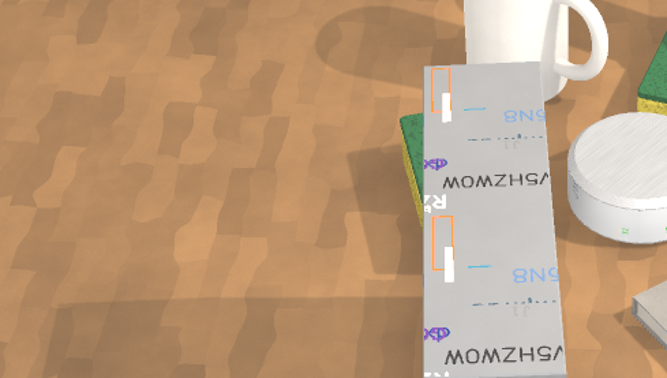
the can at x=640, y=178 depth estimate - 96.2 cm
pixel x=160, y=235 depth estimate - 101.6 cm
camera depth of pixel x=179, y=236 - 101.4 cm
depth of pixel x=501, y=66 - 83.7 cm
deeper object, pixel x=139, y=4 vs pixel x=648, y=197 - Pixel x=139, y=4
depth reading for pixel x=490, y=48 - 105.0 cm
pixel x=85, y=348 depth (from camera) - 95.3 cm
